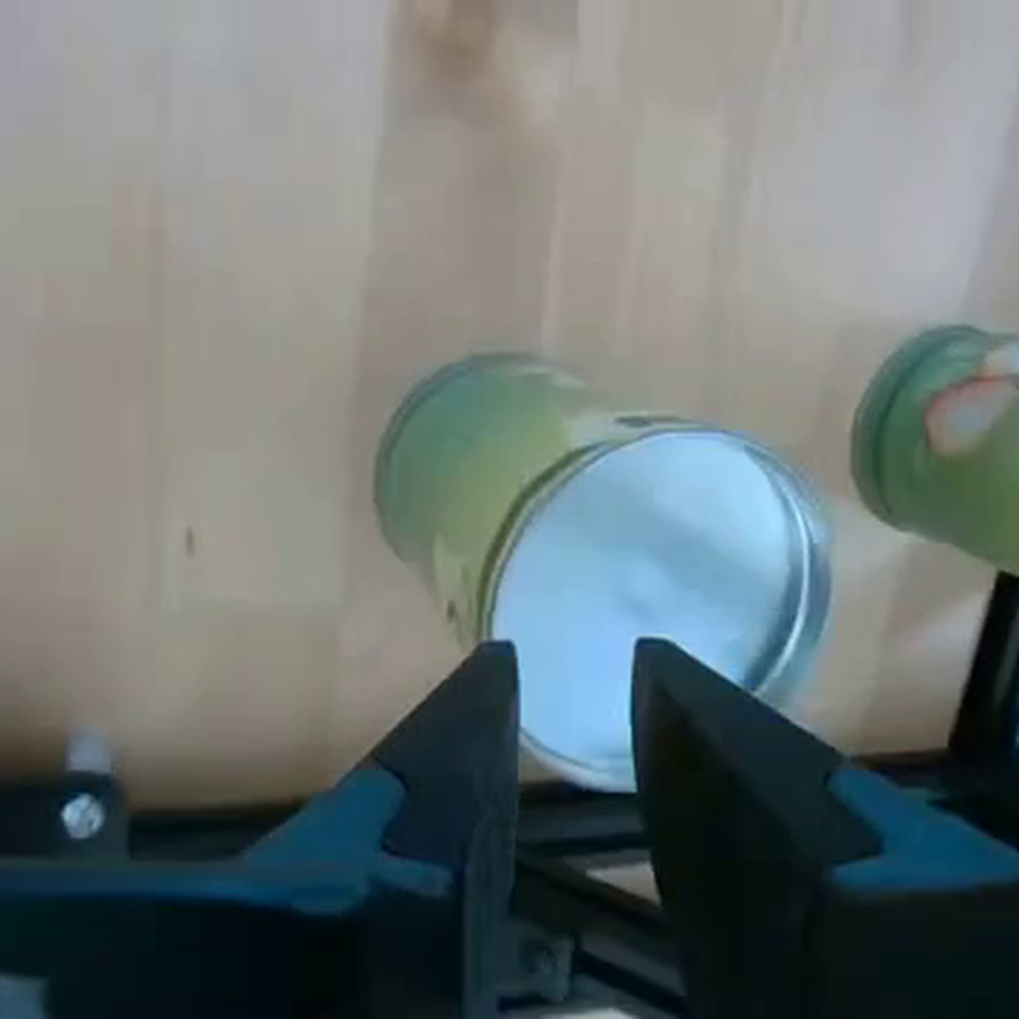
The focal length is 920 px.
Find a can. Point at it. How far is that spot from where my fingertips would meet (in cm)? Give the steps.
Where the fingertips would meet: at (565, 678), depth ≈ 11.0 cm
Can: at (601, 525), depth ≈ 16.3 cm
Ahead = object depth - fingertip depth = 16.3 - 11.0 = 5.3 cm
Right of the fingertips ≈ 1.1 cm
Down from the fingertips ≈ -1.8 cm
Total distance = √(ahead² + right² + down²) = √(5.3² + 1.1² + (-1.8)²) = 5.7 cm
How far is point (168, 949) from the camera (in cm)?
3.6
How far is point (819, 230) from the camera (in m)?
0.261
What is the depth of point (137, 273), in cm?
20.8
